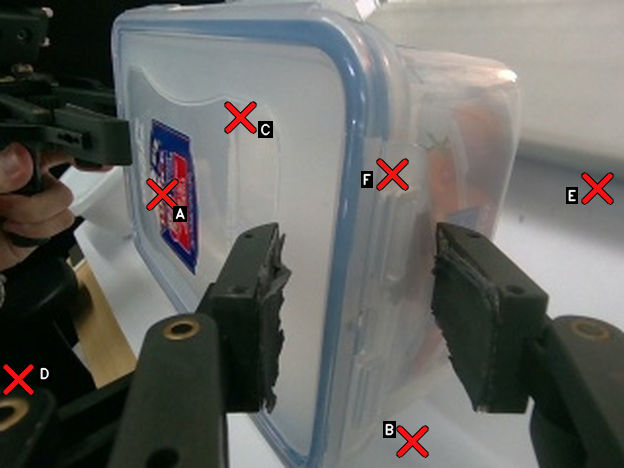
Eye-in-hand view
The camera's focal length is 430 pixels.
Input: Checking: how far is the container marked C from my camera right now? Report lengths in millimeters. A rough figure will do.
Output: roughly 131 millimeters
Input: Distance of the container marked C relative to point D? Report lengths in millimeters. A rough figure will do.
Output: roughly 408 millimeters
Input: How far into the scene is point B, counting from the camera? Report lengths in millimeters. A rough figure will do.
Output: roughly 190 millimeters
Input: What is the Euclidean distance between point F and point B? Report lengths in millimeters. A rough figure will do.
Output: roughly 153 millimeters
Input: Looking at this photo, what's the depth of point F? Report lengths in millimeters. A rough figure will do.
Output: roughly 84 millimeters
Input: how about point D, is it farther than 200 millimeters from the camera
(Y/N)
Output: Y
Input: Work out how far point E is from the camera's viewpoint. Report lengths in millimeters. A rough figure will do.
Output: roughly 217 millimeters
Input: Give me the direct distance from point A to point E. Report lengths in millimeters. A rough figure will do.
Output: roughly 225 millimeters
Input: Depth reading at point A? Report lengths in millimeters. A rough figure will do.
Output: roughly 216 millimeters
